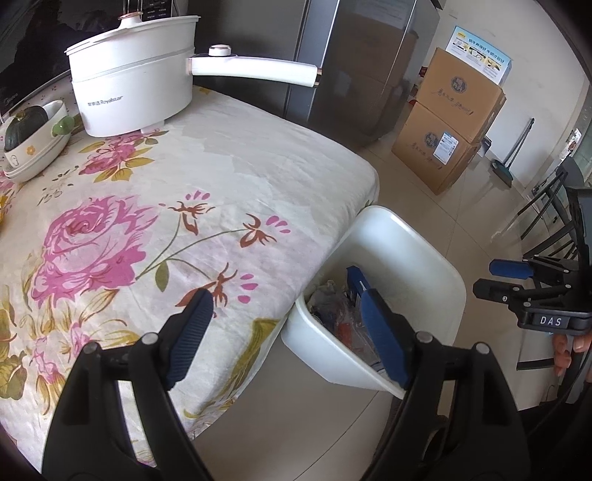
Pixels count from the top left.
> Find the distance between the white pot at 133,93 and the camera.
21.4 cm.
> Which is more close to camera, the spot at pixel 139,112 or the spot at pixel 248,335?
The spot at pixel 248,335.
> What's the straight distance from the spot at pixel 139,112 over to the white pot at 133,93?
3.5 cm.
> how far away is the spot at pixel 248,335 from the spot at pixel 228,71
34.3 cm.
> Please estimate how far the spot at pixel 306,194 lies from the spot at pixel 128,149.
25.9 cm.
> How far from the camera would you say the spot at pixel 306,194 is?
24.7 cm.
